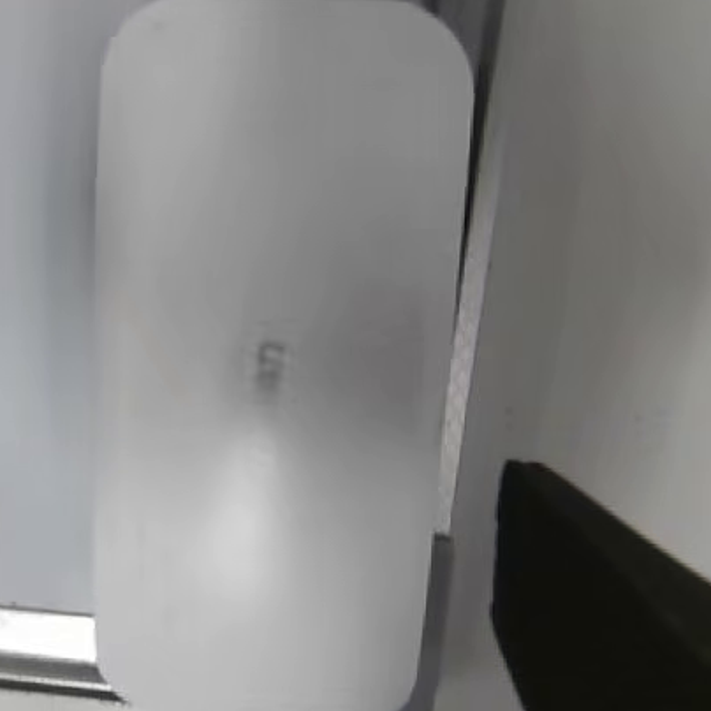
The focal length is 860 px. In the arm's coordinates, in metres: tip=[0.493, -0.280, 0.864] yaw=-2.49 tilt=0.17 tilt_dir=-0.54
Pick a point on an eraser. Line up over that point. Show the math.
Eraser: pixel (277, 358)
Where the gripper would land: (245, 428)
Error right in the picture ≈ 0.005 m
Error up in the picture ≈ 0.014 m
Picture right, in the arm's axes = (cos(yaw), sin(yaw)) = (cos(-2.49), sin(-2.49)) = (-0.795, -0.606)
Picture up, in the arm's axes = (-sin(yaw), cos(yaw)) = (0.606, -0.795)
Move = error right × picture right + error up × picture up = 0.005 × (-0.795, -0.606) + 0.014 × (0.606, -0.795) = (0.005, -0.014) m
New position = tip + move = (0.493, -0.280) + (0.005, -0.014) = (0.498, -0.294) m
Distance to move = √(0.005² + (-0.014)²) = 0.015 m
Lined up before the move (within 0.02 m)? 0.015 < 0.02, so yes
